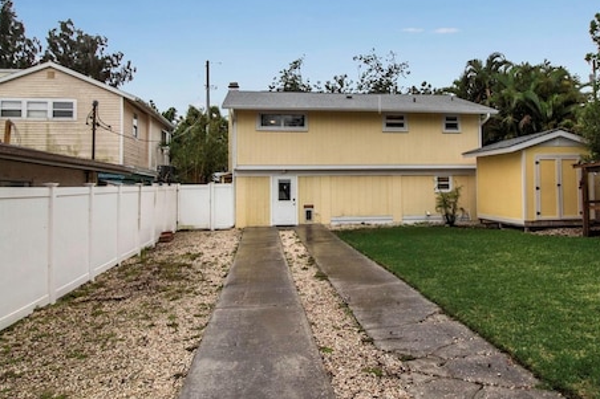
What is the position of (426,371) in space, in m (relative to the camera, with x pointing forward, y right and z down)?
(3.54, 0.99, 1.34)

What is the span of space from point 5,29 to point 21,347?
46201 millimetres

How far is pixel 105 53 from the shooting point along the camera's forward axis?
1640 inches

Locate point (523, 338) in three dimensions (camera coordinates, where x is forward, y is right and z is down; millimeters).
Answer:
(4032, 2034, 1263)

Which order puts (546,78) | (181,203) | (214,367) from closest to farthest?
1. (214,367)
2. (181,203)
3. (546,78)

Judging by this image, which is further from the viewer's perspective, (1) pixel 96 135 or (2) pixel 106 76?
(2) pixel 106 76

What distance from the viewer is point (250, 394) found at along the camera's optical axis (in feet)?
10.9

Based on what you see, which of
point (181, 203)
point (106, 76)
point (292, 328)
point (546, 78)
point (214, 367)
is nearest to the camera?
point (214, 367)

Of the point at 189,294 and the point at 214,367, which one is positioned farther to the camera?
the point at 189,294

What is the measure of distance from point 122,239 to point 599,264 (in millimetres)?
8950

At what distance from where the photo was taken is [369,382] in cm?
342

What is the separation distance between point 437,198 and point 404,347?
45.9 feet

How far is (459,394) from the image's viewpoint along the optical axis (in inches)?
123

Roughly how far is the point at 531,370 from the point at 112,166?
33.8 ft

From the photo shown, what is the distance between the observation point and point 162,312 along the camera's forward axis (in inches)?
227

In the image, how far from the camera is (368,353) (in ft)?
13.2

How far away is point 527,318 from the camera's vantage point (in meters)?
4.62

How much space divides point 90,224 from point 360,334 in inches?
198

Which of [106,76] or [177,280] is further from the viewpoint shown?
[106,76]

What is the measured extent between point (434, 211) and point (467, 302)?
1248cm

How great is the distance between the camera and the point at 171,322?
5.27m

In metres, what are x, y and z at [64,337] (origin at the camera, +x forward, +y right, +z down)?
(4.90, -2.36, 1.38)

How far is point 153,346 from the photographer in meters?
4.49
